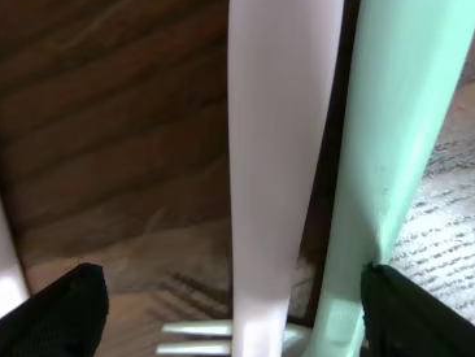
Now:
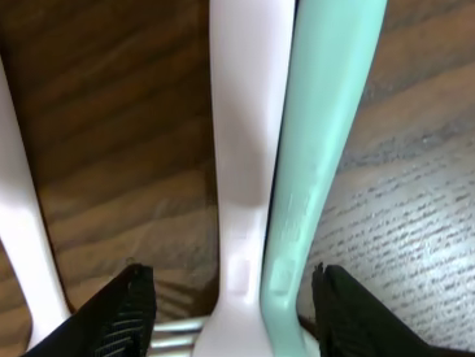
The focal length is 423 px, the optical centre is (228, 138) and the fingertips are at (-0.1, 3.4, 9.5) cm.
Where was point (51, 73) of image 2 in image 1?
[16, 43]
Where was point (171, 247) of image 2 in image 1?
[169, 266]
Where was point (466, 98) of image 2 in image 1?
out of view
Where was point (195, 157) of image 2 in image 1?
[201, 157]
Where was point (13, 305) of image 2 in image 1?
out of view
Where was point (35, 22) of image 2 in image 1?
out of view
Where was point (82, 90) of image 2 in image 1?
[56, 67]
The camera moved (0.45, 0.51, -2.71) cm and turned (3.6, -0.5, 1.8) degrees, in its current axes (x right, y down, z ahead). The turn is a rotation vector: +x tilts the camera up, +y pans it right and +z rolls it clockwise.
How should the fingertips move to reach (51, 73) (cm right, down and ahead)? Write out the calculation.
Same point in image 1: (16, 43)
Lens distortion: small
Without the rotation = (16, 43) rotated by (-3.6, 0.5, -1.8) degrees = (21, 77)
Shift in x = 21 - 51 = -30 px
Pixels from centre = 21 - 228 = -207 px
Depth = (focal length * move right - pixels from centre * move ahead) / shift = (423 * 0.45 - (-207) * (-2.71)) / (-30) = (190.35 - 560.97) / (-30) = -370.62 / (-30) = 12.4 cm
Right of the camera = (x - centre x) * depth / focal length = (51 - 228) * 12.4 / 423 = -5.2 cm
Down from the camera = (y - centre y) * depth / focal length = (73 - 138) * 12.4 / 423 = -1.9 cm
From the fingertips = (right, down, depth) - fingertips = (-5.2, -1.9, 12.4) - (-0.1, 3.4, 9.5) = (-5.1, -5.3, 2.9) cm
Is that point where the fingertips would close? no
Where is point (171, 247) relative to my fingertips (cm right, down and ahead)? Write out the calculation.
Same point in image 1: (169, 266)
Lens distortion: small
Without the rotation = (169, 266) rotated by (-3.6, 0.5, -1.8) degrees = (176, 297)
Shift in y = 297 - 247 = 50 px
Pixels from centre = 297 - 138 = 159 px
Depth = (focal length * move down - pixels from centre * move ahead) / shift = (423 * 0.51 - 159 * (-2.71)) / 50 = (215.73 - (-430.89)) / 50 = 646.62 / 50 = 12.9 cm
Right of the camera = (x - centre x) * depth / focal length = (171 - 228) * 12.9 / 423 = -1.7 cm
Down from the camera = (y - centre y) * depth / focal length = (247 - 138) * 12.9 / 423 = 3.3 cm
From the fingertips = (right, down, depth) - fingertips = (-1.7, 3.3, 12.9) - (-0.1, 3.4, 9.5) = (-1.6, -0.1, 3.4) cm
Is that point where the fingertips would close? no
